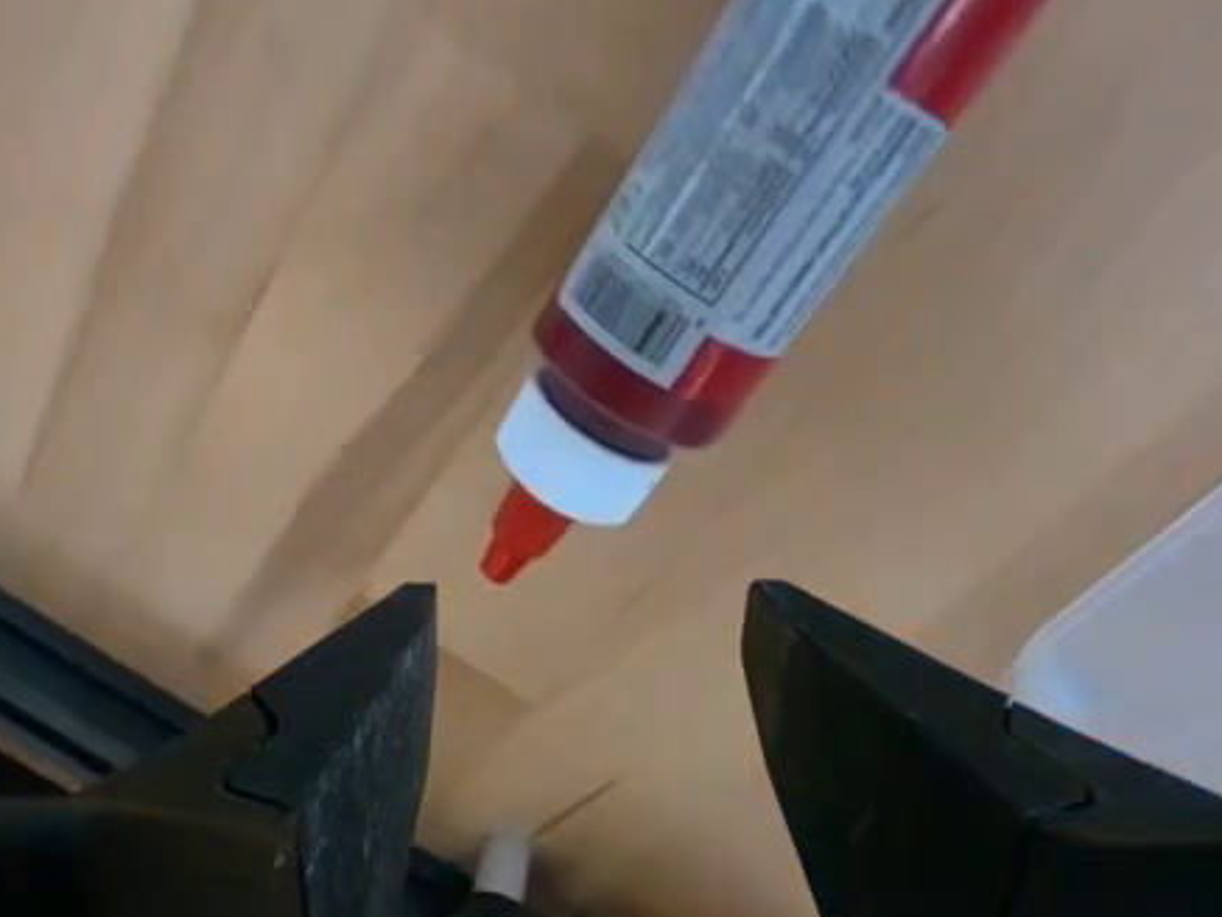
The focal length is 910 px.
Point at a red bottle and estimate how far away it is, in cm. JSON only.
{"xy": [862, 37], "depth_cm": 10.5}
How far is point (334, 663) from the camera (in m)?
0.081
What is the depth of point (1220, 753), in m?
0.177
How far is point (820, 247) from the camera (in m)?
0.116
